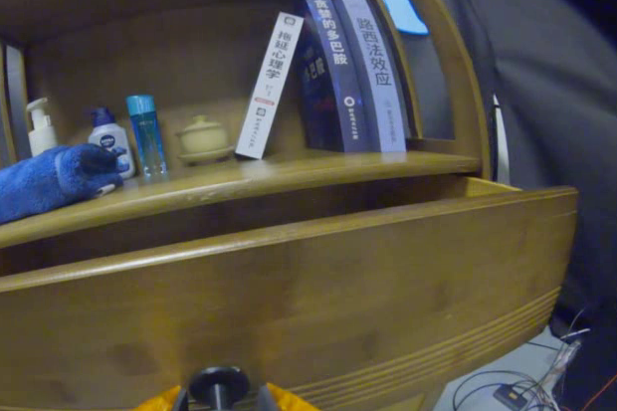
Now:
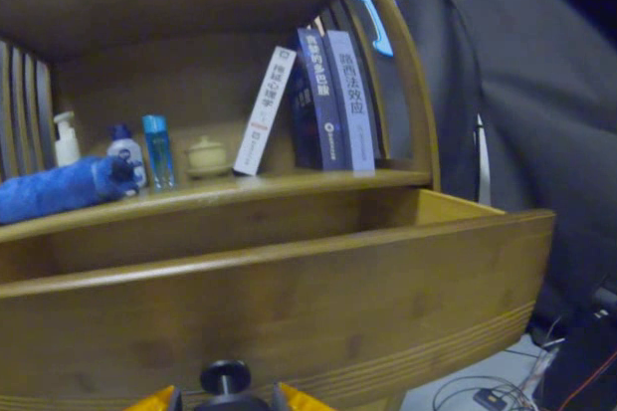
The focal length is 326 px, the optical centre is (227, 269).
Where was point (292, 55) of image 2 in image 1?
[299, 21]
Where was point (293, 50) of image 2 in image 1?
[300, 16]
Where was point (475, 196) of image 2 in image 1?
[494, 181]
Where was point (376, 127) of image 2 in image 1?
[406, 102]
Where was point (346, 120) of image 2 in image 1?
[370, 94]
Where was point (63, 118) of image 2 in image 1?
[36, 106]
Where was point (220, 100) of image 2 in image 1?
[217, 76]
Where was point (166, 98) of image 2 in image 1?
[154, 76]
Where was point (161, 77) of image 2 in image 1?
[148, 53]
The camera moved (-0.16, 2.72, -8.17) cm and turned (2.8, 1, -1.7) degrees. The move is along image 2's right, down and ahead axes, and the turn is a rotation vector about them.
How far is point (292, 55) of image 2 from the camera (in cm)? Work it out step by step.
In image 1: (299, 21)
Lens distortion: too large to triangulate
Depth ≈ 39.8 cm
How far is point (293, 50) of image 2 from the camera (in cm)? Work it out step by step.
In image 1: (300, 16)
Lens distortion: too large to triangulate
Depth ≈ 40.7 cm
